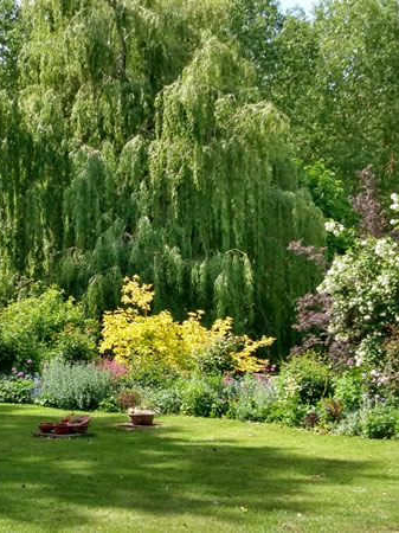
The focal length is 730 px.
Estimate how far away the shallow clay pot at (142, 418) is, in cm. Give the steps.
Endpoints: (129, 417), (154, 417)
Real size ≈ 35.0 cm
Size in pixels = 154 - 129 = 25 px
Distance = focal length · real size / size in pixels = 730 · 35.0 / 25 = 1022.0 cm
